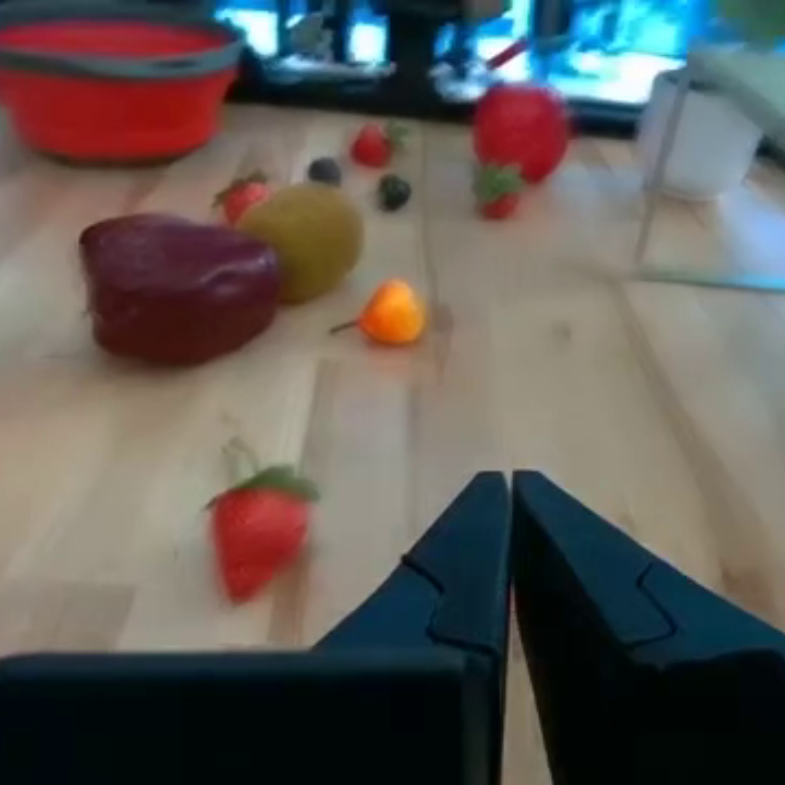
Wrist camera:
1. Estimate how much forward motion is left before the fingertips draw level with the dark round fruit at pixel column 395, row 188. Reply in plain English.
The gripper's remaining advance to be level with the dark round fruit at pixel column 395, row 188 is 16.1 inches.
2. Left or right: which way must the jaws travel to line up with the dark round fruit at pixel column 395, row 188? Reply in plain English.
The side of the gripper that the dark round fruit at pixel column 395, row 188 is on is the left.
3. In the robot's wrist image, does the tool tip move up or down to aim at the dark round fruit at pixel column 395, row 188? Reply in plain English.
In the gripper's camera frame, the direction toward the dark round fruit at pixel column 395, row 188 is up.
